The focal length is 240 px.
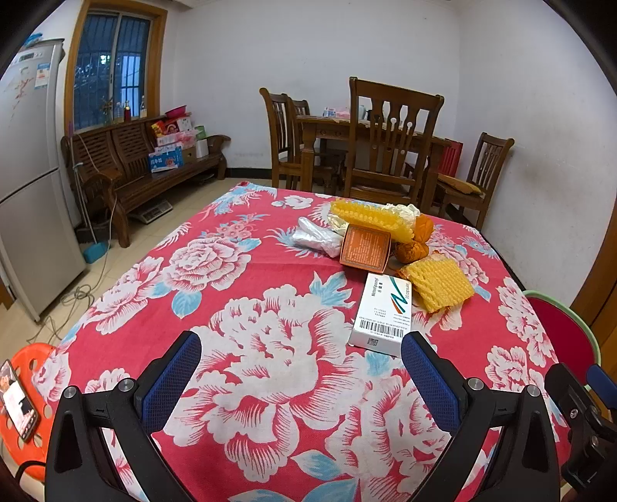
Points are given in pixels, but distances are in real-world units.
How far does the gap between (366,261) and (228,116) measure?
108.53 inches

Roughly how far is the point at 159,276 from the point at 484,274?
45.9 centimetres

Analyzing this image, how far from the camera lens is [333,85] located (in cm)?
191.4

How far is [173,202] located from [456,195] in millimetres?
2366

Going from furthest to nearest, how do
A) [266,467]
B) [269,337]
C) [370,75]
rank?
[370,75]
[269,337]
[266,467]

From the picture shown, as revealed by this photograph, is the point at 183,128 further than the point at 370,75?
Yes

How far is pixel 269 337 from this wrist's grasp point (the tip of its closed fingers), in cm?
7.7

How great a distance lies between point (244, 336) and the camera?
19.4 centimetres

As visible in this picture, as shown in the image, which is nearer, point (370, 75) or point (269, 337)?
point (269, 337)

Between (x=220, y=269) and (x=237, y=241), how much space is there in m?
0.066

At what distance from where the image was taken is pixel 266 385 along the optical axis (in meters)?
0.158

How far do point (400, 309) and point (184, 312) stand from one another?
204mm

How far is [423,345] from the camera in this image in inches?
3.57

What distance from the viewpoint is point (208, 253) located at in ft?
0.964

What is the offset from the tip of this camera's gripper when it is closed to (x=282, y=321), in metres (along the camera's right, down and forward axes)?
(-0.018, 0.017, 0.081)

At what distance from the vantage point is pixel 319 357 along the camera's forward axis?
7.12 inches

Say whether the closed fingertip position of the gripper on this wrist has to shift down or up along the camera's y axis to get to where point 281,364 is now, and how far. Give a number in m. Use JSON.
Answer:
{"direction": "down", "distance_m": 0.043}

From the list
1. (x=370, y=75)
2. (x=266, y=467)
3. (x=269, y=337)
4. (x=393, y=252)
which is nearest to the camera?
(x=266, y=467)

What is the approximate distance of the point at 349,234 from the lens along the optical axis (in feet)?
0.824

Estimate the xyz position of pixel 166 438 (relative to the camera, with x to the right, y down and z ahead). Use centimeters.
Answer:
(-9.3, 11.8, 10.9)

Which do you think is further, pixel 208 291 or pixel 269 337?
pixel 208 291

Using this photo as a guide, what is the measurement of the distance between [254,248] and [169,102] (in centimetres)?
303.9

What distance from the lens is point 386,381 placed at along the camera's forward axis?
0.162 meters

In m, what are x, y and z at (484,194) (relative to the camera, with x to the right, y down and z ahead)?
(1.277, -0.487, 1.263)

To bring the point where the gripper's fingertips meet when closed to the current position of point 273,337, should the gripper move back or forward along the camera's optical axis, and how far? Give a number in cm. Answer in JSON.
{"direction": "forward", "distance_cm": 6.6}

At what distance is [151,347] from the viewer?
0.170 metres

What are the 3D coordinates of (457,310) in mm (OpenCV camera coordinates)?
(178, 53, 229)
